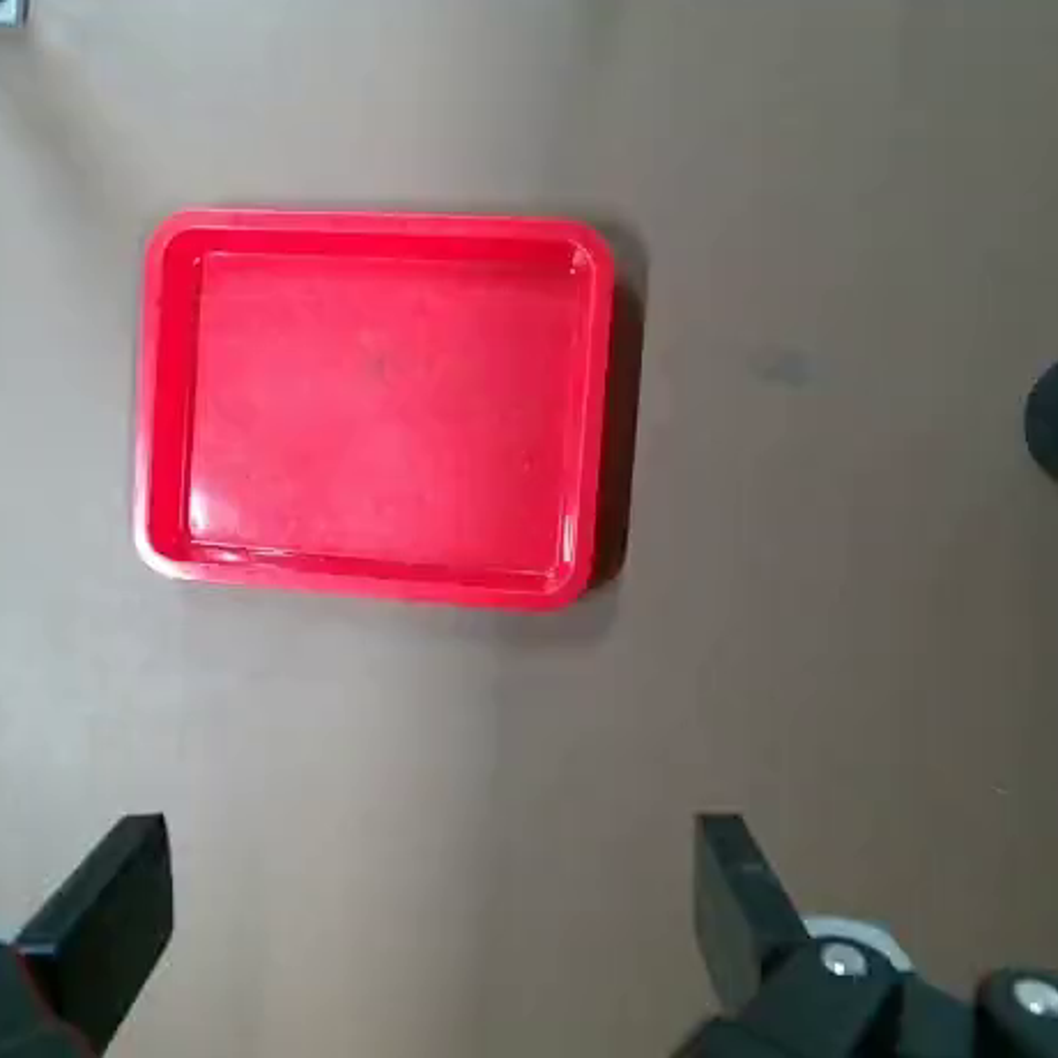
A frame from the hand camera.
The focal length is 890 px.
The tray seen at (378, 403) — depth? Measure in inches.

25.4 in

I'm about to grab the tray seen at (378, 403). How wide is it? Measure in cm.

35.6 cm

